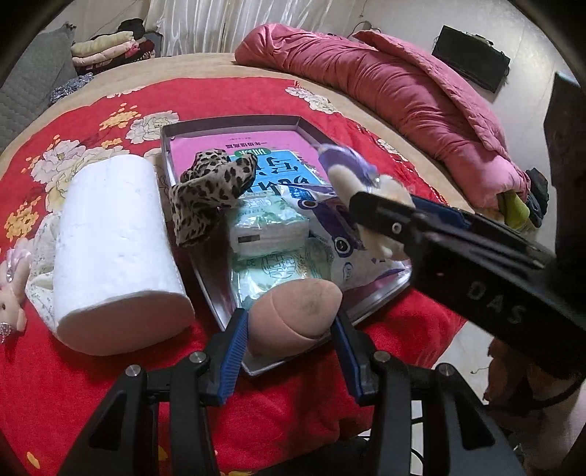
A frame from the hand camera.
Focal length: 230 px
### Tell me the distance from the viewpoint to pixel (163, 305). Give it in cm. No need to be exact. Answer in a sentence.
From where the picture was taken, pixel (163, 305) is about 10 cm away.

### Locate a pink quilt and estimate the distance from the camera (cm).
(403, 92), 47 cm

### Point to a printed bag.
(344, 245)

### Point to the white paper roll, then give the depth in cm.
(114, 253), 9 cm

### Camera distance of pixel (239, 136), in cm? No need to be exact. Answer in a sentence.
Along the camera's viewing axis, pixel (239, 136) is 29 cm out.

